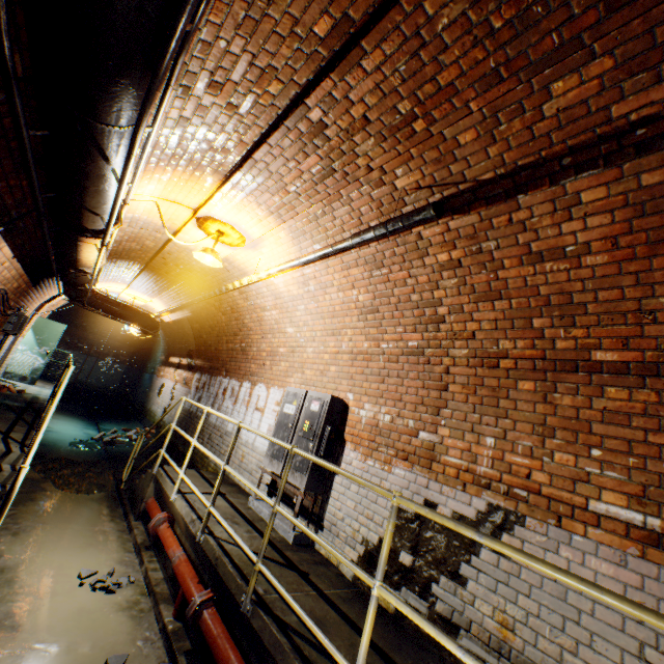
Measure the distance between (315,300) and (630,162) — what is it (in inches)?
151

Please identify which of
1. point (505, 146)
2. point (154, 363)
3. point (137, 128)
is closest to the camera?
point (137, 128)

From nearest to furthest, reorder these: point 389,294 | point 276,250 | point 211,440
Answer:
point 389,294 < point 276,250 < point 211,440

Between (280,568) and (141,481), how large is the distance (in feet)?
13.0

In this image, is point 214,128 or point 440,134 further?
point 214,128

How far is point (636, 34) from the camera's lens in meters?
1.72

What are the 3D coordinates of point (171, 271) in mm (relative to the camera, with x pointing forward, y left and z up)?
(7617, 3678, 1393)

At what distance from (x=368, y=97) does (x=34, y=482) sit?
26.7 ft

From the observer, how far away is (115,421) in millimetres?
13359

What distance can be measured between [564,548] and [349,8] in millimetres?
3914

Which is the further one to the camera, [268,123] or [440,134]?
[268,123]

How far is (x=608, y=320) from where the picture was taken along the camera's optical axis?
2.50 meters

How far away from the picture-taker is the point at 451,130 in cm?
251

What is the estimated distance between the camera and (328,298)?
4.99m

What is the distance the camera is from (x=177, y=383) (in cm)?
1170

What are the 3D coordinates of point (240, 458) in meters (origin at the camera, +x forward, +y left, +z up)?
(6.56, 1.81, -2.49)

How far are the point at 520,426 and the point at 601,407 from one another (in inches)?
24.6

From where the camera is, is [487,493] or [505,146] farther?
[487,493]

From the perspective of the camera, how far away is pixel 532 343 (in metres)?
2.94

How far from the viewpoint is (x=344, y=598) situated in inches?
128

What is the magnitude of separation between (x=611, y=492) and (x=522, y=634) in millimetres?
1253

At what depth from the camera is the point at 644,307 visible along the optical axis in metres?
2.33

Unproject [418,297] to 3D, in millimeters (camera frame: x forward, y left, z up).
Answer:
(3766, -983, 394)
